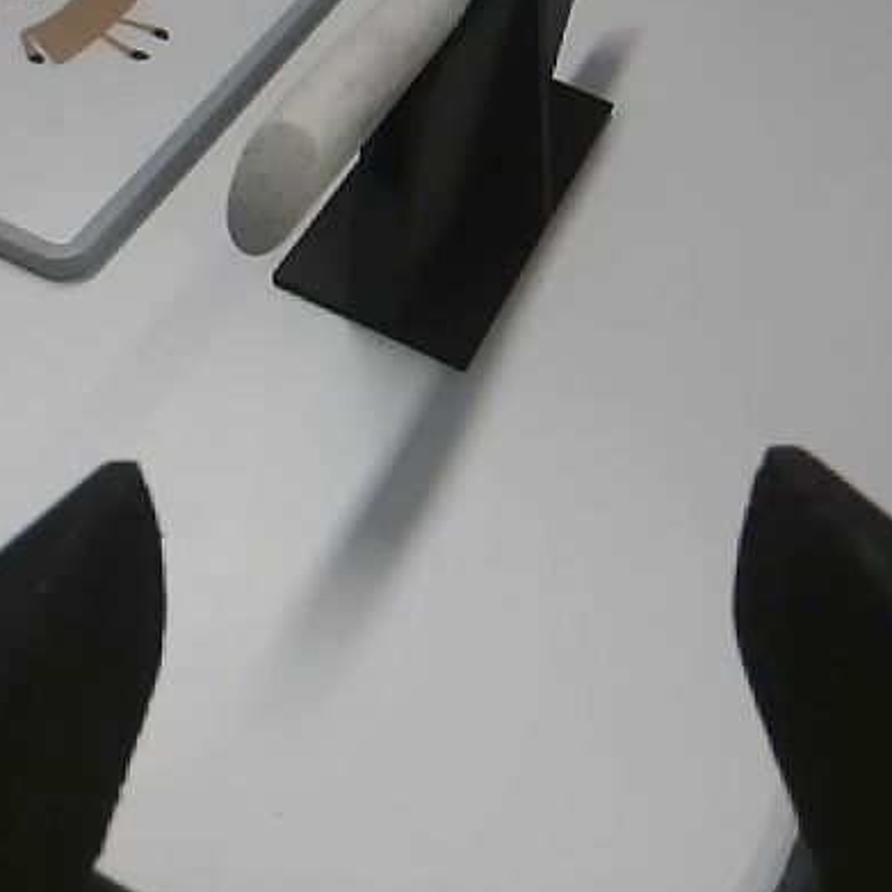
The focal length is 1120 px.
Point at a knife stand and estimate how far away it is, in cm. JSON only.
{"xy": [477, 151], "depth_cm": 39.6}
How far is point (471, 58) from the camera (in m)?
0.33
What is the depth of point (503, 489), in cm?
37.0
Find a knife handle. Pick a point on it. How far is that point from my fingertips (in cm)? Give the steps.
Where the fingertips would meet: pixel (458, 547), depth ≈ 12.1 cm
Knife handle: pixel (354, 80), depth ≈ 26.0 cm
Ahead = object depth - fingertip depth = 26.0 - 12.1 = 13.9 cm
Right of the fingertips ≈ -2.6 cm
Down from the fingertips ≈ -7.9 cm
Straight-line distance = √(ahead² + right² + down²) = √(13.9² + (-2.6)² + (-7.9)²) = 16.2 cm
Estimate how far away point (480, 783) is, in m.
0.32
